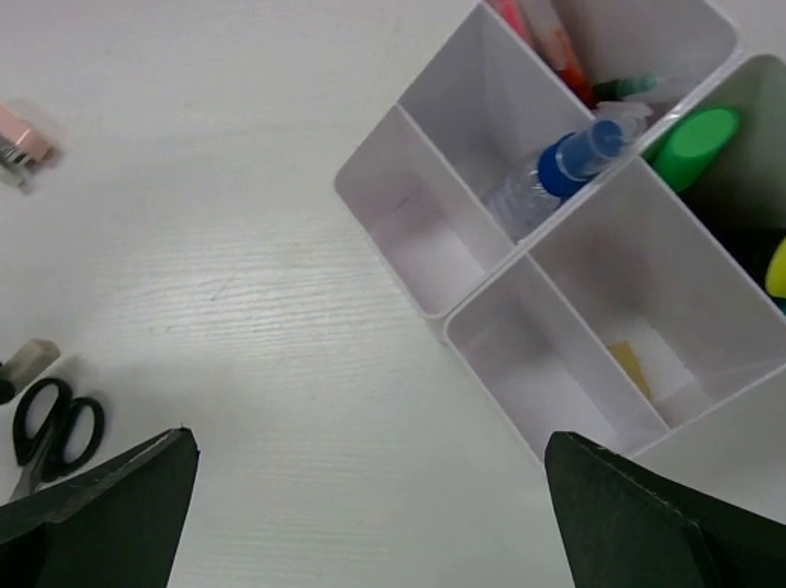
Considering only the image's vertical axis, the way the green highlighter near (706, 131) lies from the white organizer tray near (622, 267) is up.
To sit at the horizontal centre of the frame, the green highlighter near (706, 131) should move left.
